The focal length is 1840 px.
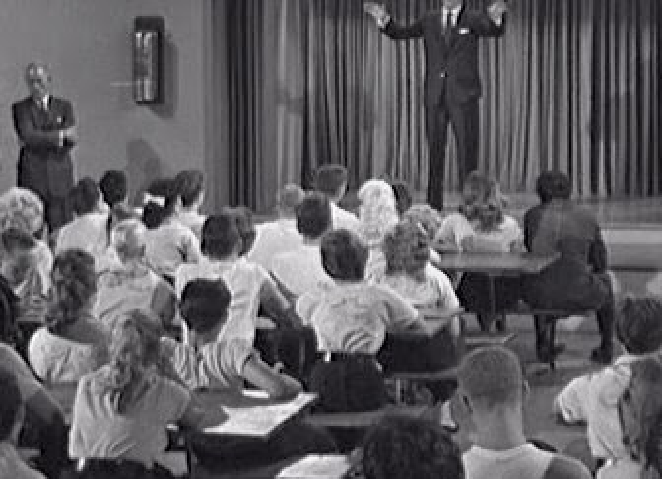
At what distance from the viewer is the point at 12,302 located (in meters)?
7.80

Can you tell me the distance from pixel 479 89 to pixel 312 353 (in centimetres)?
623

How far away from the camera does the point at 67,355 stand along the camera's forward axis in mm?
6351

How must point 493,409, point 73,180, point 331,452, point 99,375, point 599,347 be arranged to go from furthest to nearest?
point 73,180
point 599,347
point 331,452
point 99,375
point 493,409

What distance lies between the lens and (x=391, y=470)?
153 inches

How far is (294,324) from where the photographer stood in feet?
24.6

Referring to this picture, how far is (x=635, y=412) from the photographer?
4.18 m

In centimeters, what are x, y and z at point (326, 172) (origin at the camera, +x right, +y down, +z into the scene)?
(-3, -37, 1009)

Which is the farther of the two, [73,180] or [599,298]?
[73,180]

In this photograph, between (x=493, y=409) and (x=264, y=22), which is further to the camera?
(x=264, y=22)

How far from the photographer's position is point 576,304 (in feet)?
32.5

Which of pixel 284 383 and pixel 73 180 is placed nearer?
pixel 284 383

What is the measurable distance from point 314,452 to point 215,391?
485mm

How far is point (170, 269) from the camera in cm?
906

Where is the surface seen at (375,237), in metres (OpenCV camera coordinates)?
(0.25, -0.01, 10.17)

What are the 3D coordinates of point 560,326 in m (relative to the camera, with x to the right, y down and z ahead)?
(1.49, 0.56, 11.85)

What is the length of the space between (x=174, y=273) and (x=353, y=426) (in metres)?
2.50

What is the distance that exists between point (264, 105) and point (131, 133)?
3.68ft

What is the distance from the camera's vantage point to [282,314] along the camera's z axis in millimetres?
7473

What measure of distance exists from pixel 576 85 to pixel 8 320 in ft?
27.2

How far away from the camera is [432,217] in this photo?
9909 millimetres

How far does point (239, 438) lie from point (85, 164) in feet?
28.9

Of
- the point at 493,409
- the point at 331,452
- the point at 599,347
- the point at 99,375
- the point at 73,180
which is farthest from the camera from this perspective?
the point at 73,180
